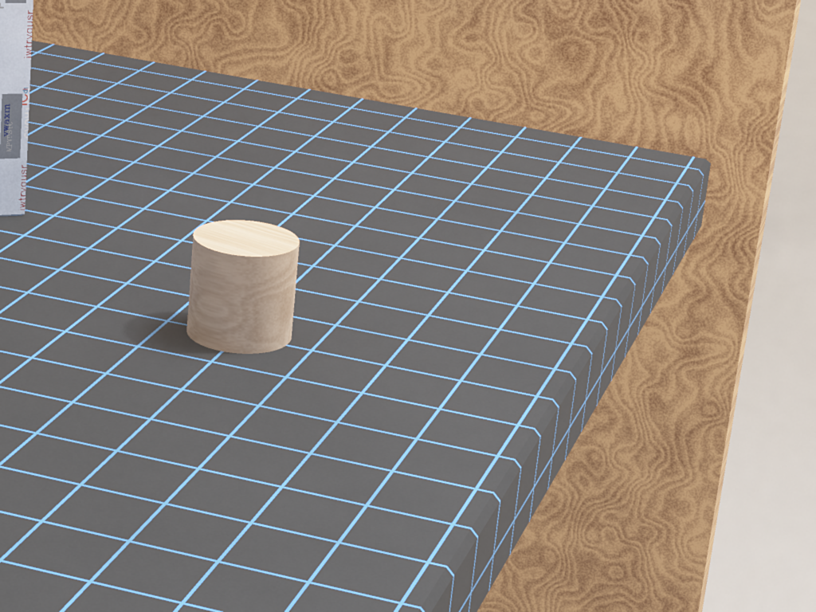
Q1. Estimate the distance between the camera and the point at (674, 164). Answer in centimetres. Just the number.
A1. 87.8

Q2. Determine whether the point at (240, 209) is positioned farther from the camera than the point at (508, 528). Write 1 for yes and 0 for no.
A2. 1

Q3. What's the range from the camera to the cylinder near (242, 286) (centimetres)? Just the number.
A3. 65.2

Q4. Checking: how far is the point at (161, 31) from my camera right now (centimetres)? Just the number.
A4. 108.7

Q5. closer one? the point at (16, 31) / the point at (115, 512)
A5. point at (115, 512)

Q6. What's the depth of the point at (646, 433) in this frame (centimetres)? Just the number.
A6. 108.2

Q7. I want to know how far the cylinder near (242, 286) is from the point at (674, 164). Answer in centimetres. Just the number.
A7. 27.6

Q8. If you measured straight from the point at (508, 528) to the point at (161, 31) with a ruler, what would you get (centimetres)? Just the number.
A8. 53.5

